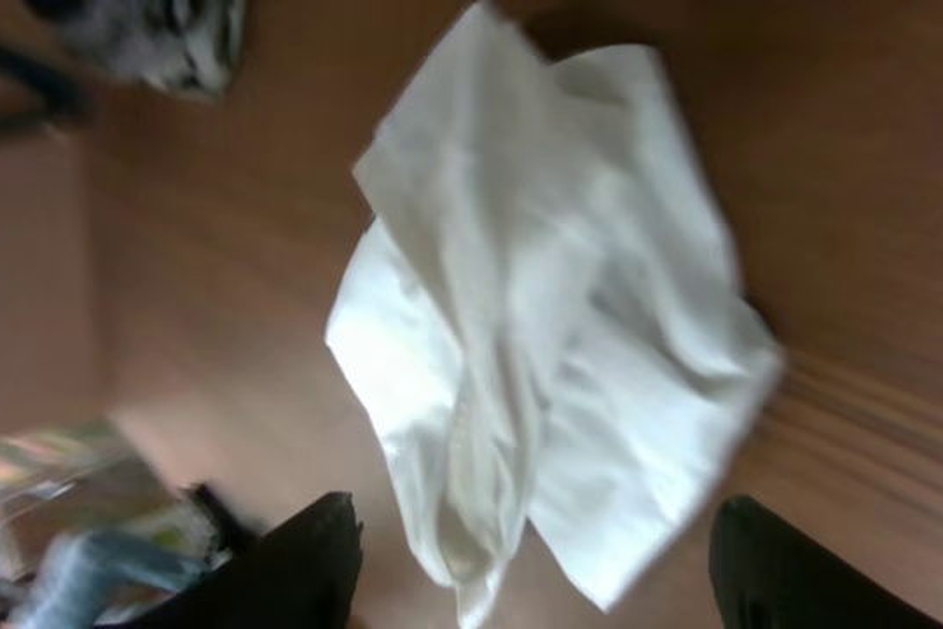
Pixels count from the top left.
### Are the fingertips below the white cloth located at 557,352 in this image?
Yes.

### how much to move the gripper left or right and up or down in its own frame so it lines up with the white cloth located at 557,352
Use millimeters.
8 mm to the right and 36 mm down.

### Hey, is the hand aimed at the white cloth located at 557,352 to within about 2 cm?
no

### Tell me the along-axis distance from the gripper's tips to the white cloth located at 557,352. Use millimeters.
Approx. 126 mm.

